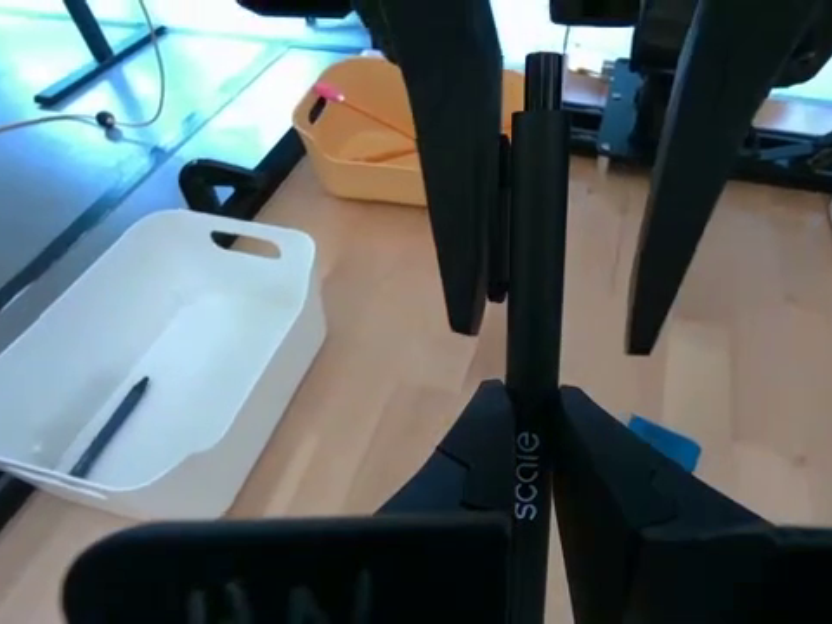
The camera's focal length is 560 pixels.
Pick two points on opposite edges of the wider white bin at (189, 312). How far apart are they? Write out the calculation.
True size ≈ 15.4 cm
Edge pixels: (57, 300), (276, 424)
Size in the image = √((276 - 57)² + (424 - 300)²) = 252 px
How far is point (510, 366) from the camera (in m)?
0.103
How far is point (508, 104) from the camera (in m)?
0.550
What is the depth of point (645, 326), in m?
0.101
